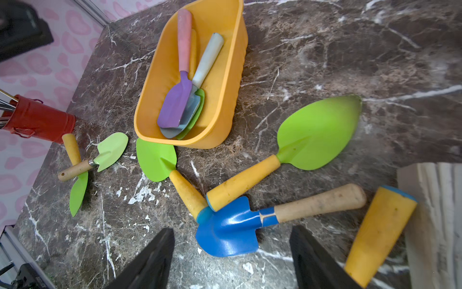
Suppose the bright green shovel located at x=315, y=133 is slid to the left in the camera's view while the gripper stays still. Relative to the gripper, is the bright green shovel located at x=315, y=133 moving toward it or away from it? Answer in JSON.
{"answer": "toward it"}
Which side of the blue shovel located at x=225, y=235 is the inner side, facing the bright green shovel located at x=315, y=133, in the image, left or right? Answer in JSON.
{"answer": "right"}
Trimming the picture strip by strip from its bottom, does the bright green shovel located at x=315, y=133 survive longer than the blue shovel located at x=225, y=235? Answer in JSON.
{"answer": "yes"}
